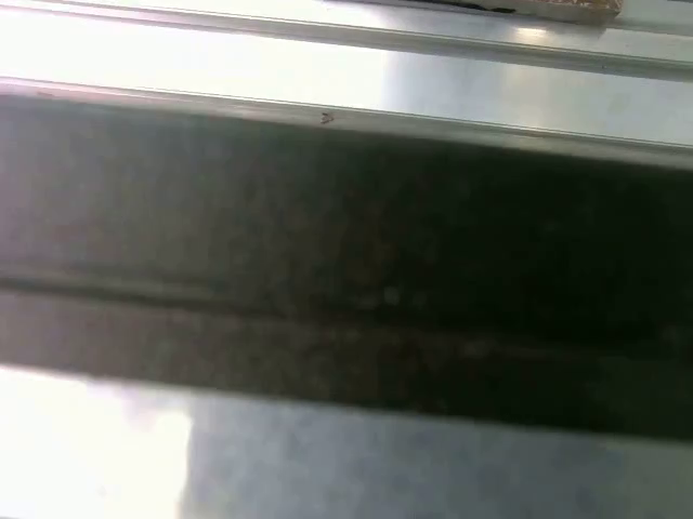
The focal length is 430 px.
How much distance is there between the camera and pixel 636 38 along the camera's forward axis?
19.8cm

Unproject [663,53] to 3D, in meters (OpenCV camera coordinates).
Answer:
(0.148, -0.098, 0.197)

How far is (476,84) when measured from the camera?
198mm

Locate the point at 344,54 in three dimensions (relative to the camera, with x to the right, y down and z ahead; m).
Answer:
(0.000, -0.098, 0.199)

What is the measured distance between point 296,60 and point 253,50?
20 millimetres

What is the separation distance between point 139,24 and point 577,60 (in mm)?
205

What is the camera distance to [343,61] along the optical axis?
0.198m

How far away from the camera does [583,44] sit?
0.198 metres

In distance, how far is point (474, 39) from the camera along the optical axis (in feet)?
0.652

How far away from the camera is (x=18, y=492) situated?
161 millimetres

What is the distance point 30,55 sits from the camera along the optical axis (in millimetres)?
195

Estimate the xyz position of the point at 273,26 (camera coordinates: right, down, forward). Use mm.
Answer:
(-33, -111, 199)

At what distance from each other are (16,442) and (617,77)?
30.0 cm

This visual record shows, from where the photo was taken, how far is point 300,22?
0.653 ft

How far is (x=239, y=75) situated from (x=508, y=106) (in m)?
0.124

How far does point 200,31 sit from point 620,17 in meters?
0.196

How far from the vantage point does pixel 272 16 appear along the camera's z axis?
19.9 cm

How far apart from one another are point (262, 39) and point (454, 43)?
0.089 meters
